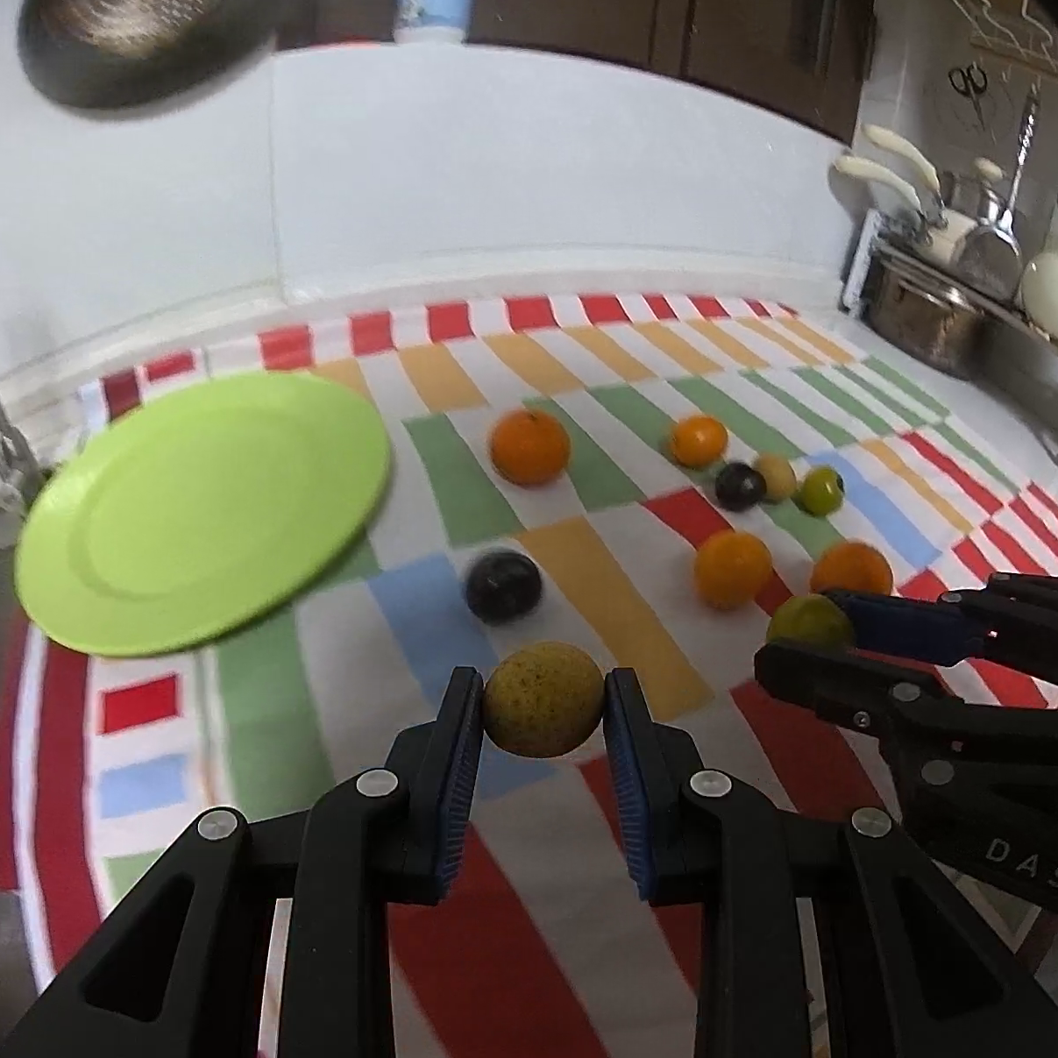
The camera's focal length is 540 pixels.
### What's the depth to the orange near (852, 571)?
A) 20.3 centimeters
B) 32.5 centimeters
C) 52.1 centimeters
A) 20.3 centimeters

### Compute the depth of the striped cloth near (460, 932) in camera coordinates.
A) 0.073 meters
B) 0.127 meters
B) 0.127 meters

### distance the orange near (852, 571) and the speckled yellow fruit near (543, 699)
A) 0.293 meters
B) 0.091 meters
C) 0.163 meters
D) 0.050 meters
C) 0.163 meters

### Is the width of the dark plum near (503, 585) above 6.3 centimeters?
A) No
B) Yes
A) No

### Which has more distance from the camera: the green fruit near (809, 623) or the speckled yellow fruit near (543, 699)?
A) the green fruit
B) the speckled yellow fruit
A) the green fruit

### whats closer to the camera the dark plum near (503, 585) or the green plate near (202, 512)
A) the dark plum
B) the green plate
A) the dark plum

